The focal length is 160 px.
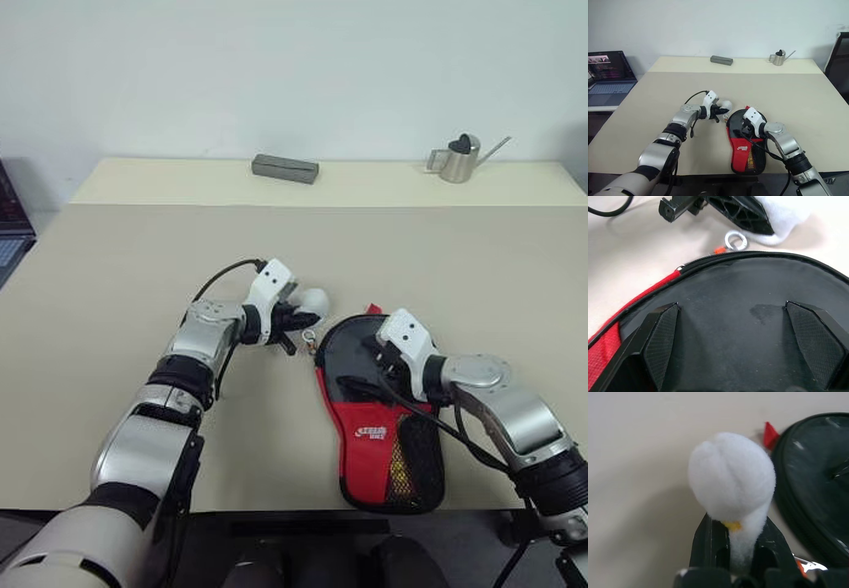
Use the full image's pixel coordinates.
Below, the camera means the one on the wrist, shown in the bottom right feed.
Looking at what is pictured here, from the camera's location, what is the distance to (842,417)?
0.539 feet

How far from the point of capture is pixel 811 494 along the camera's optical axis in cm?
12.6

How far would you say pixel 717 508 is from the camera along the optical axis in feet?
0.20

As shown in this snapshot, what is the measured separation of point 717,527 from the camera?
0.07m

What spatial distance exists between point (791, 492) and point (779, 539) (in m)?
0.07

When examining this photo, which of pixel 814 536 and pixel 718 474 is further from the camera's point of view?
pixel 814 536

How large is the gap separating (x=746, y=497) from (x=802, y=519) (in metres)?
0.08

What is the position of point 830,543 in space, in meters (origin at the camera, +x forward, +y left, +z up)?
(0.108, -0.076, -0.036)

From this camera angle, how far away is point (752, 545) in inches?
2.42

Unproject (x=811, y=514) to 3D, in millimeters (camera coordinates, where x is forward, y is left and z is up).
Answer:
(117, -68, -17)

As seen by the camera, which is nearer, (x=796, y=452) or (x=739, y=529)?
(x=739, y=529)

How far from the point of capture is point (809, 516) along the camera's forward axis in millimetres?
116

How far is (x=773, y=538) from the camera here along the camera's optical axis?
6.2 centimetres

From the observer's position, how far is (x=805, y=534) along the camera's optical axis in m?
0.12

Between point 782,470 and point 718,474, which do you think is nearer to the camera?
point 718,474

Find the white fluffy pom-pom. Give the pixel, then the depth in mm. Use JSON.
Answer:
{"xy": [731, 484], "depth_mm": 56}
